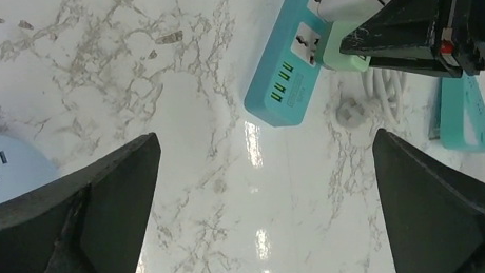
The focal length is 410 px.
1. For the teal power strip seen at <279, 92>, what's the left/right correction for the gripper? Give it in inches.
right: 0.4
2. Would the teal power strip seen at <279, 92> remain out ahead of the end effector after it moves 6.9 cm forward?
Yes.
